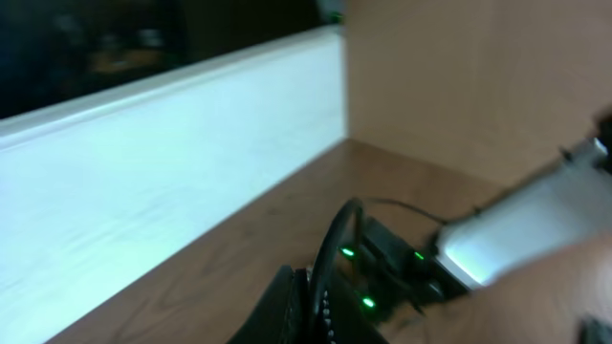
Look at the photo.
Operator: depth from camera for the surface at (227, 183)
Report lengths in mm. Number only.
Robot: 785
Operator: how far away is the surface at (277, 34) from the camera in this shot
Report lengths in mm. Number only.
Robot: 971
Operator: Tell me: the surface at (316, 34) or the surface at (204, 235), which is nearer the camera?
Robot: surface at (204, 235)
